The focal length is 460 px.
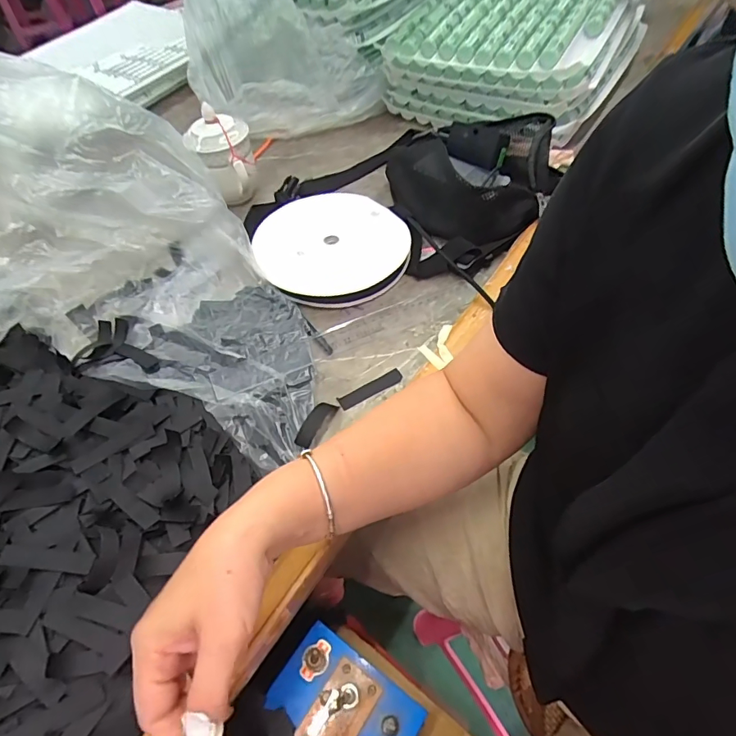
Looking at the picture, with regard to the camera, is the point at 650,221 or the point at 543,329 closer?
the point at 650,221

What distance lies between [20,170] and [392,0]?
2.198ft

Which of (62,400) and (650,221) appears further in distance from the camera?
(62,400)

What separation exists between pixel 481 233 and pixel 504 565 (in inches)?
15.00

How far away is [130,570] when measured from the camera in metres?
0.366

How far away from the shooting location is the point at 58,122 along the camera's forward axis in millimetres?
562

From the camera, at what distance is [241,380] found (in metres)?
0.479

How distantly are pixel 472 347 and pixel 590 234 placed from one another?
0.426 feet

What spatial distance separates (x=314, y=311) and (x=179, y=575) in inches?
13.18

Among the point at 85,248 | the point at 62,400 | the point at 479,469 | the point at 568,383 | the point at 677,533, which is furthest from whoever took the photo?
the point at 85,248

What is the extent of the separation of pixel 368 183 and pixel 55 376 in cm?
48.5

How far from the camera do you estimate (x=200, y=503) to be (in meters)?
0.394

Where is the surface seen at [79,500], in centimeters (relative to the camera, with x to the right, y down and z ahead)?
(-25.0, 11.5, 40.2)

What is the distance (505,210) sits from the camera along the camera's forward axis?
0.567 m

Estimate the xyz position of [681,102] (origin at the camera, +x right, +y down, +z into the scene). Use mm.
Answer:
(141, -119, 209)

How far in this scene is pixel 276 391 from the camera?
0.454m

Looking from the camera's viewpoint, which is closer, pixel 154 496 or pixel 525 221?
pixel 154 496

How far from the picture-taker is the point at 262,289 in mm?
542

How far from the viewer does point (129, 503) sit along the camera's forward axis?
0.393 metres

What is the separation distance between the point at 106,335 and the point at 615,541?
0.539 meters

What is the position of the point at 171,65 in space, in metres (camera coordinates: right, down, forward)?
(-0.387, -0.596, 0.914)

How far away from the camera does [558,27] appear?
70.8 centimetres

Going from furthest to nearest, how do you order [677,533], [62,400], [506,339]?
[62,400], [506,339], [677,533]
